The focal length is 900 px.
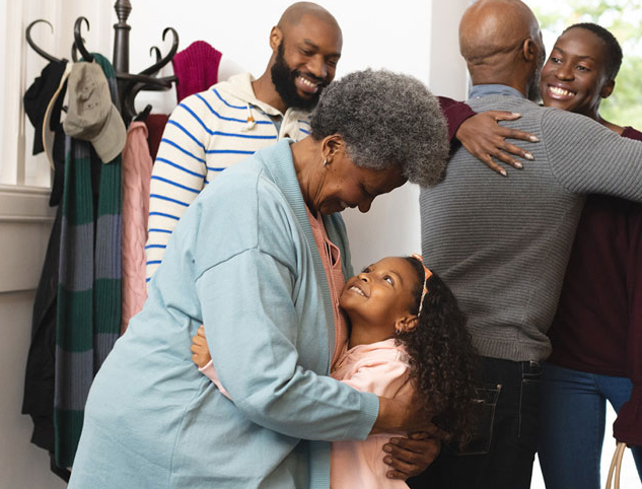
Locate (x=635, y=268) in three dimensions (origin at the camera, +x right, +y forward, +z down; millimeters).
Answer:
(682, 1939, 52)

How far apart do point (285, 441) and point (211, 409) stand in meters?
0.13

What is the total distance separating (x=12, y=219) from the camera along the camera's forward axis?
249 centimetres

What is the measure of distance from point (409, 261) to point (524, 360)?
379mm

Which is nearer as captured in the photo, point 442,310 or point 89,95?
point 442,310

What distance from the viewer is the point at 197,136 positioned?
223cm

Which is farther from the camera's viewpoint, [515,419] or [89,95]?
[89,95]

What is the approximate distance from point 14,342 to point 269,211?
1502 mm

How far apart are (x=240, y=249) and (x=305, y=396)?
0.74 ft

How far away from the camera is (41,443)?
2.42 meters

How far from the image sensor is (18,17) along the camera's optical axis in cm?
256

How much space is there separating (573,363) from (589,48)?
0.71 meters

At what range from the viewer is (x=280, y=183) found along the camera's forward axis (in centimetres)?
138

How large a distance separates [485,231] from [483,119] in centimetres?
22

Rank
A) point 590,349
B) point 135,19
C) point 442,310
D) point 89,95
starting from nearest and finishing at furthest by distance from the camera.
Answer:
point 442,310 → point 590,349 → point 89,95 → point 135,19

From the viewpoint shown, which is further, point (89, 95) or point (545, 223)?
point (89, 95)

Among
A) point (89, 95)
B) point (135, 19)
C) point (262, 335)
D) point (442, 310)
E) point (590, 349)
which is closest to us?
point (262, 335)

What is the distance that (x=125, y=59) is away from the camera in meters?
2.61

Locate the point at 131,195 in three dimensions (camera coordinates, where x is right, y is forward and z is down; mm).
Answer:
(-531, 2539, -137)

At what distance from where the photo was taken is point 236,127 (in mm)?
2250

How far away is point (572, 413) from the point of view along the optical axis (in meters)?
2.02

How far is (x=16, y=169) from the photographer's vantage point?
2.57m

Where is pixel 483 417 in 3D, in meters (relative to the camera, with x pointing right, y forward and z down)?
(0.32, 1.76, 0.34)
